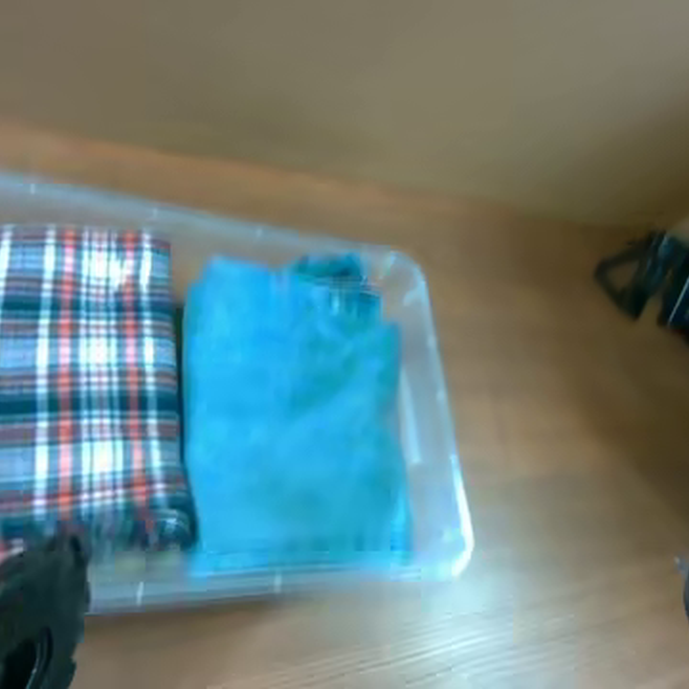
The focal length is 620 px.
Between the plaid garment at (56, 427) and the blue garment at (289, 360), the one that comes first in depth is the plaid garment.
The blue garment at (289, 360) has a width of 6.3 inches.
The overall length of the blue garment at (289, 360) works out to 9.1 inches.
